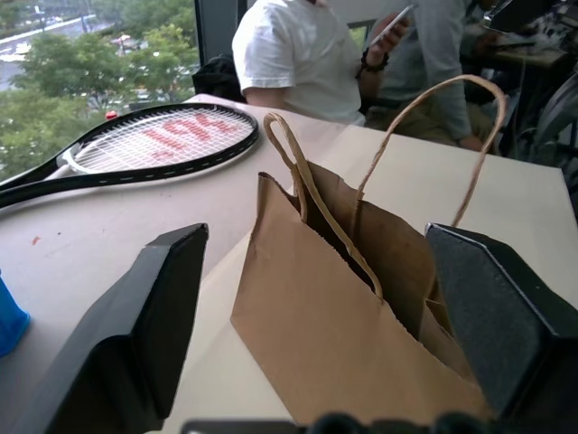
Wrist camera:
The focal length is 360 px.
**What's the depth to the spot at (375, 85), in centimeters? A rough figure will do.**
113 cm.

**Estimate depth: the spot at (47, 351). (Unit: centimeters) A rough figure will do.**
30 cm.

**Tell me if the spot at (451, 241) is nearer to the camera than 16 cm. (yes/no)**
Yes.

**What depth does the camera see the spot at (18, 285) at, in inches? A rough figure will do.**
14 in.

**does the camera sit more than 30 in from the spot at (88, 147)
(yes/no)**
No.

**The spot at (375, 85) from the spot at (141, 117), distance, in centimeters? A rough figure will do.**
76 cm.

